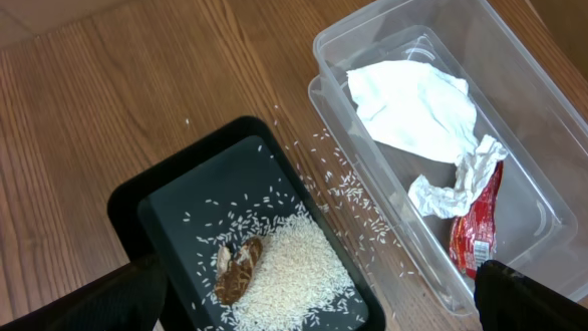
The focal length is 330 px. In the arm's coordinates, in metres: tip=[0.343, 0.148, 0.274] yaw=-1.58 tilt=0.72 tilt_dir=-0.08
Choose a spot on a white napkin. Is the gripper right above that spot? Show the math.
White napkin: pixel (415, 111)
Spot straight below the gripper: (305, 253)
Gap right in the image: about 0.128 m
Gap up in the image: about 0.164 m
Image right, in the arm's axes = (cos(yaw), sin(yaw)) = (cos(-1.58), sin(-1.58)) = (-0.009, -1.000)
Image up, in the arm's axes = (-sin(yaw), cos(yaw)) = (1.000, -0.009)
Move = gap right * image right + gap up * image up = 0.128 * (-0.009, -1.000) + 0.164 * (1.000, -0.009) = (0.163, -0.129) m
New position = tip + move = (0.343, 0.148) + (0.163, -0.129) = (0.506, 0.019) m
Length of the move = sqrt(0.163^2 + (-0.129)^2) = 0.208 m
Lined up (within 0.02 m)? 0.208 >= 0.02, so no
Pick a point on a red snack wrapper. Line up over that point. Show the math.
Red snack wrapper: pixel (472, 249)
Spot straight below the gripper: (305, 253)
Gap right in the image: about 0.183 m
Gap up in the image: about 0.005 m
Image right, in the arm's axes = (cos(yaw), sin(yaw)) = (cos(-1.58), sin(-1.58)) = (-0.009, -1.000)
Image up, in the arm's axes = (-sin(yaw), cos(yaw)) = (1.000, -0.009)
Move = gap right * image right + gap up * image up = 0.183 * (-0.009, -1.000) + 0.005 * (1.000, -0.009) = (0.003, -0.183) m
New position = tip + move = (0.343, 0.148) + (0.003, -0.183) = (0.346, -0.035) m
Length of the move = sqrt(0.003^2 + (-0.183)^2) = 0.183 m
Lined up before moving (within 0.02 m)? 0.183 >= 0.02, so no
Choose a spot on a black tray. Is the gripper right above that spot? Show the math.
Black tray: pixel (219, 171)
Spot straight below the gripper: (305, 253)
Gap right in the image: about -0.104 m
Gap up in the image: about 0.092 m
Image right, in the arm's axes = (cos(yaw), sin(yaw)) = (cos(-1.58), sin(-1.58)) = (-0.009, -1.000)
Image up, in the arm's axes = (-sin(yaw), cos(yaw)) = (1.000, -0.009)
Move = gap right * image right + gap up * image up = -0.104 * (-0.009, -1.000) + 0.092 * (1.000, -0.009) = (0.093, 0.103) m
New position = tip + move = (0.343, 0.148) + (0.093, 0.103) = (0.436, 0.251) m
Length of the move = sqrt(0.093^2 + 0.103^2) = 0.139 m
Lined up (within 0.02 m)? 0.139 >= 0.02, so no
